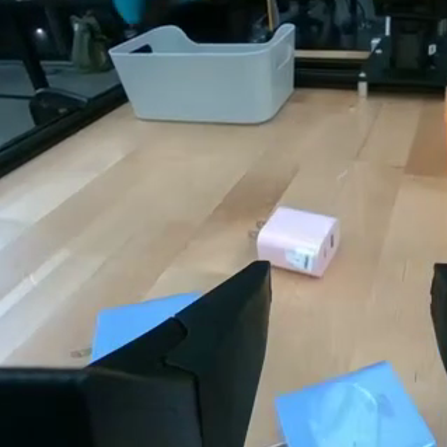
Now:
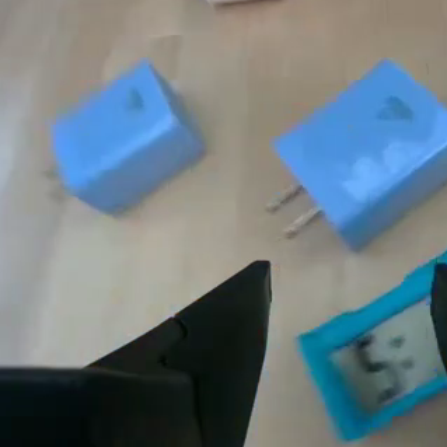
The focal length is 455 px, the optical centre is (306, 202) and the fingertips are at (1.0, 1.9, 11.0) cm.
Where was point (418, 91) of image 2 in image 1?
[403, 398]
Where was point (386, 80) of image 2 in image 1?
[379, 378]
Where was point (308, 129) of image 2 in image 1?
[306, 394]
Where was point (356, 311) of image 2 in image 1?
out of view
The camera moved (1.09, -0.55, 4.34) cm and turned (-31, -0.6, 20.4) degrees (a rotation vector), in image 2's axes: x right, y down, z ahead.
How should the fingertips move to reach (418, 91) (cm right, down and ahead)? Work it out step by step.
In image 1: (403, 398)
Lens distortion: small, but the point shifts too little to triangulate reliably
Depth by eye ≈ 15.7 cm
Right of the camera = (x - centre x) * depth / focal length = (418 - 306) * 15.7 / 455 = 3.9 cm
Down from the camera = (y - centre y) * depth / focal length = (91 - 202) * 15.7 / 455 = -3.8 cm
Offset = (right, down, depth) - fingertips = (3.9, -3.8, 15.7) - (1.0, 1.9, 11.0) = (2.9, -5.7, 4.7) cm
If I closed now, would that point be between the fingertips? no
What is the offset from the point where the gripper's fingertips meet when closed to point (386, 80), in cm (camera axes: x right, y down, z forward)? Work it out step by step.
In image 1: (379, 378)
Lens distortion: small, but the point shifts too little to triangulate reliably
Depth by eye ≈ 16.3 cm
Right of the camera = (x - centre x) * depth / focal length = (386 - 306) * 16.3 / 455 = 2.9 cm
Down from the camera = (y - centre y) * depth / focal length = (80 - 202) * 16.3 / 455 = -4.4 cm
Offset = (right, down, depth) - fingertips = (2.9, -4.4, 16.3) - (1.0, 1.9, 11.0) = (1.9, -6.3, 5.3) cm
If I closed now, would that point be between the fingertips? no
